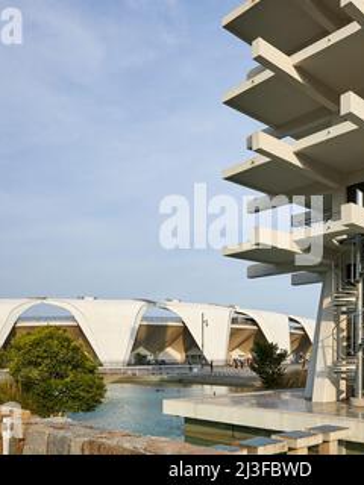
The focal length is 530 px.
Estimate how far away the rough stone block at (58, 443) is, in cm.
636.7
